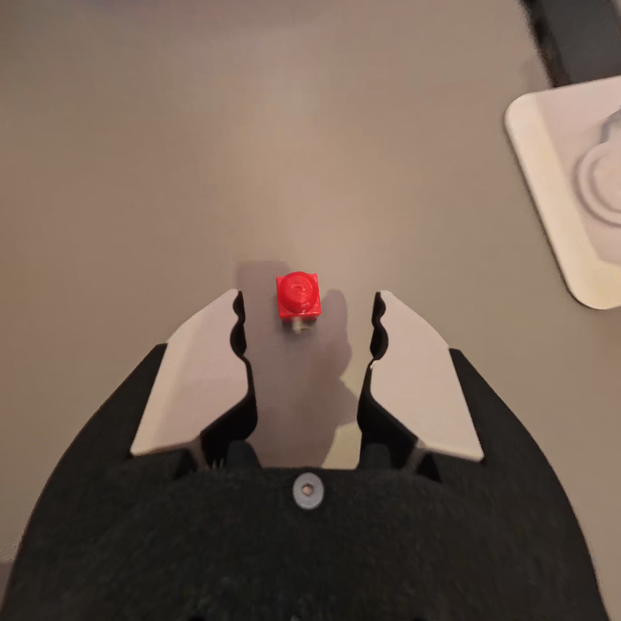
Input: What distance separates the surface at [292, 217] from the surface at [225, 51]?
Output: about 184 mm
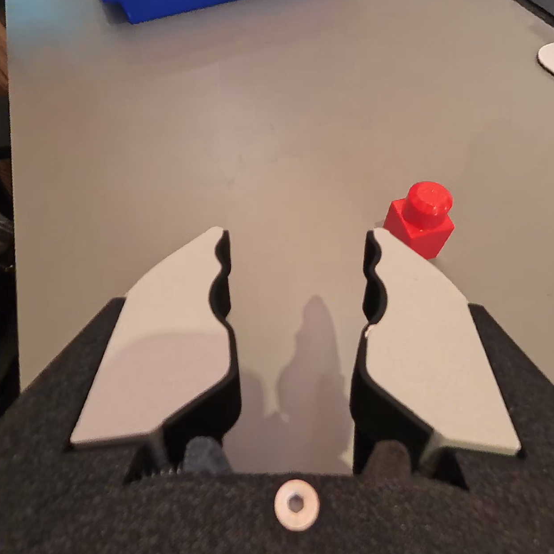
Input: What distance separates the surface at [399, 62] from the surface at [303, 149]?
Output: about 164 mm
